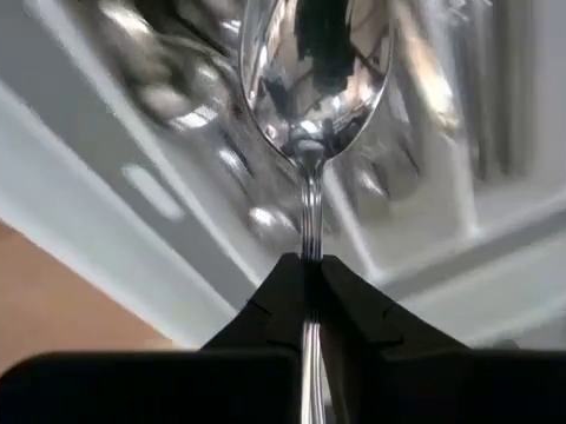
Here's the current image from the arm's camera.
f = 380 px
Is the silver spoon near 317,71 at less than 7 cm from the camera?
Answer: no
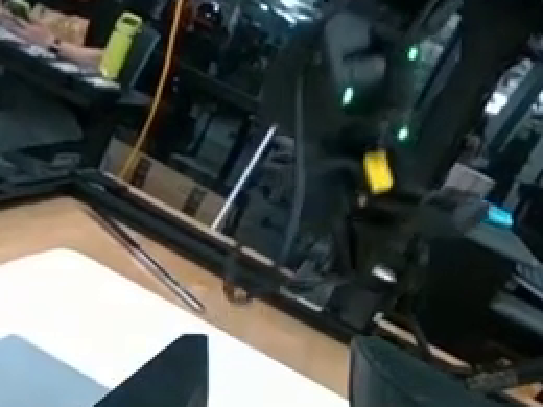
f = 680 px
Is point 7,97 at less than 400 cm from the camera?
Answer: yes
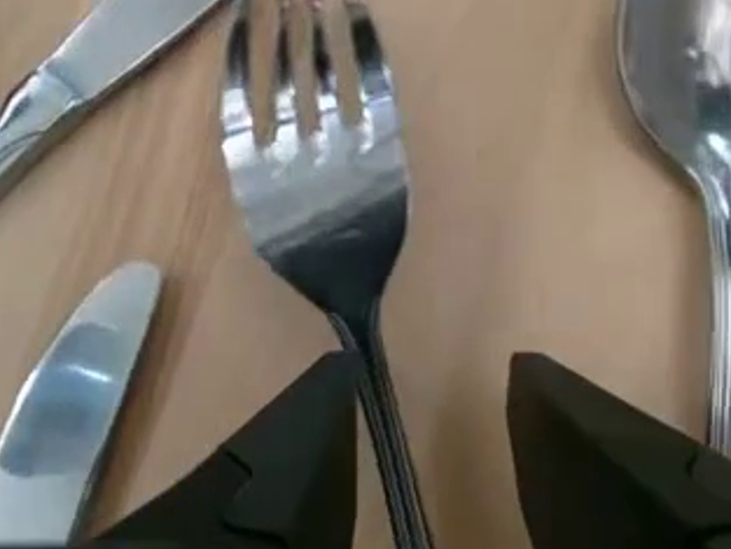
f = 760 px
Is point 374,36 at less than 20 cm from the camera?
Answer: yes
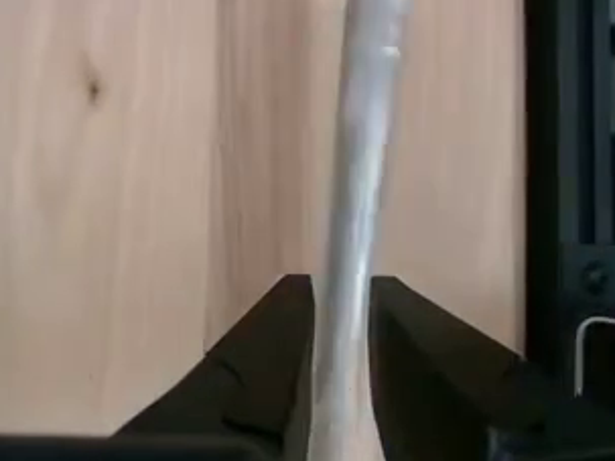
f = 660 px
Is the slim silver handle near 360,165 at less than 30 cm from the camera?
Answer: yes
